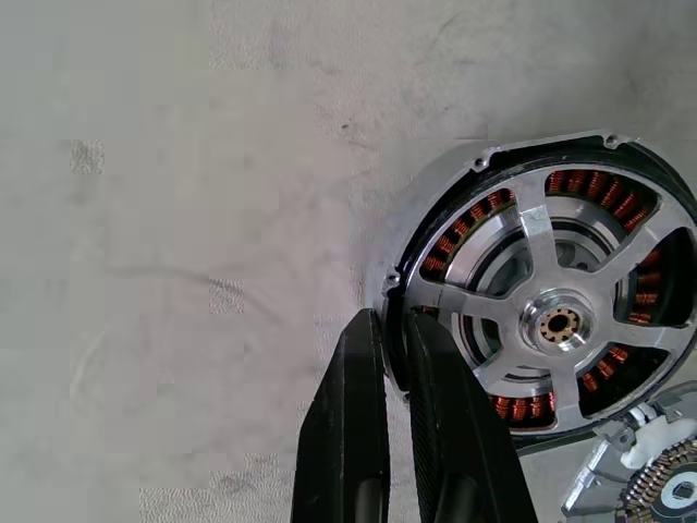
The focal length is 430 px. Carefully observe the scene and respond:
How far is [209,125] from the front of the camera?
11.7cm

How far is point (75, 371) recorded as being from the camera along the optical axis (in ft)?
0.371

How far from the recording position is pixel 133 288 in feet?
0.380

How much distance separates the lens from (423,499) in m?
0.067

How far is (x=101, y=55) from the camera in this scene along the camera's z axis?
0.354ft

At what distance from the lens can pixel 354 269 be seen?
0.132m

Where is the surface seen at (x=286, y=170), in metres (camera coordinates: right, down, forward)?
(-0.016, -0.026, 0.125)

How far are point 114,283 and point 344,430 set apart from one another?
0.081 meters

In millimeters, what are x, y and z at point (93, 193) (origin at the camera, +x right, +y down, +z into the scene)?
(-64, -17, 111)

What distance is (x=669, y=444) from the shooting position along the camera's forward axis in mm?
151

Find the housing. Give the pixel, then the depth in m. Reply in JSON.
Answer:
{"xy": [541, 323], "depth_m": 0.098}

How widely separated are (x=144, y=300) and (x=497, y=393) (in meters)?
0.096

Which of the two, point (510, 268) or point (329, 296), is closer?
point (510, 268)

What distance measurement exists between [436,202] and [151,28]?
0.283 feet

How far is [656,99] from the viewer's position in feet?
0.463

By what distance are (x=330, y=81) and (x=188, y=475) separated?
0.122 meters

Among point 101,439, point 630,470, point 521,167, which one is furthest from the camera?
point 630,470

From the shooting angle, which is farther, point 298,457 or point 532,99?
point 532,99
